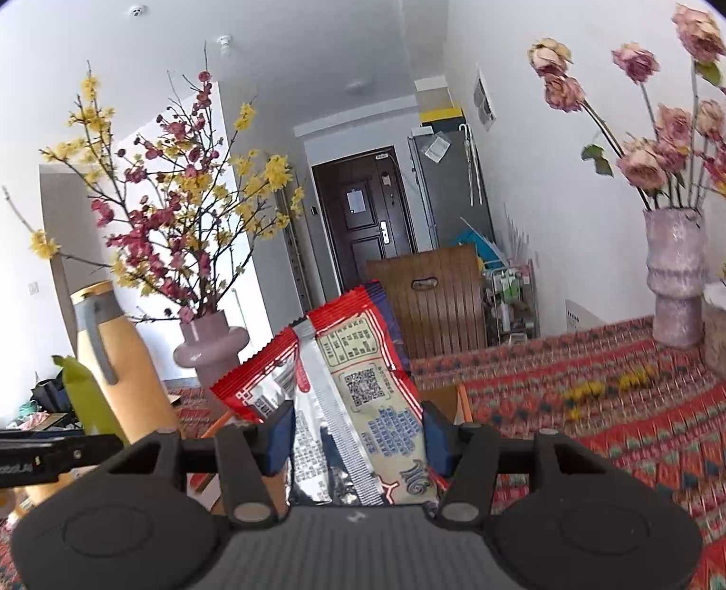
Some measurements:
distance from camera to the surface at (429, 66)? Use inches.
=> Its depth is about 119.1in.
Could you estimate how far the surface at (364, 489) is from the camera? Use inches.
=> Approximately 4.7in.
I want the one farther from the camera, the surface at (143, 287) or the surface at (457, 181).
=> The surface at (457, 181), it's more distant.
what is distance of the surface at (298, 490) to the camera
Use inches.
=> It's roughly 4.8in from the lens.
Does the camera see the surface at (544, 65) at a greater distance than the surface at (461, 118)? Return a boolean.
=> false
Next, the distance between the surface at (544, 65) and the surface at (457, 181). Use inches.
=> About 104.7in, straight-line.
